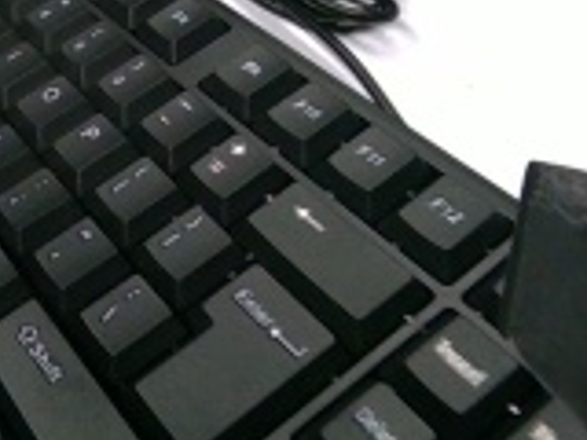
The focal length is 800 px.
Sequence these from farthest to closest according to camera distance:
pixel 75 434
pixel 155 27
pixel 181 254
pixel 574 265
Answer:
pixel 155 27, pixel 181 254, pixel 75 434, pixel 574 265

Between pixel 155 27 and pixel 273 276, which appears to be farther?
pixel 155 27

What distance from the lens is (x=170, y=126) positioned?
0.593 feet

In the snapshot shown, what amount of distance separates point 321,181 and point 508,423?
2.29 inches

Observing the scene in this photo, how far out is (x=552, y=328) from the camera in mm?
94

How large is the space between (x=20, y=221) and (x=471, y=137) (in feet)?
0.35

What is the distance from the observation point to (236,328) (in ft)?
0.50

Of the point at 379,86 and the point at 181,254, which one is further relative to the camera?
the point at 379,86

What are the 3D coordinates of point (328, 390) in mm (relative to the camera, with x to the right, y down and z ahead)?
(5, 29, 148)

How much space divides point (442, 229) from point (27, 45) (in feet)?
0.38

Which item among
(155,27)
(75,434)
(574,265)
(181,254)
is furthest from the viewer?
(155,27)

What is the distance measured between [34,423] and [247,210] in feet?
0.20

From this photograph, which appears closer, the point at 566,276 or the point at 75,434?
the point at 566,276

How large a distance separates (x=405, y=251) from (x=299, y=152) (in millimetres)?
31

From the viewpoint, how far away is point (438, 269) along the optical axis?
0.524 feet

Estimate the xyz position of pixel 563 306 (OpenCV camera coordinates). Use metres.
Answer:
(0.027, 0.008, 0.092)

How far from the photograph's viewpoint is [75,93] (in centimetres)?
19.0

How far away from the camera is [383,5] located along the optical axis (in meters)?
0.22

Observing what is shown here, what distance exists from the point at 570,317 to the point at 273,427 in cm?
6.8

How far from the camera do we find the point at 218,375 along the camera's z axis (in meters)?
0.15

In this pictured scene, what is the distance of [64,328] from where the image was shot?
0.16 m

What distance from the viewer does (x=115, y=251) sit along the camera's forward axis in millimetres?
162

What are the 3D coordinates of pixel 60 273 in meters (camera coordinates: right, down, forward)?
(-0.047, 0.011, 0.159)
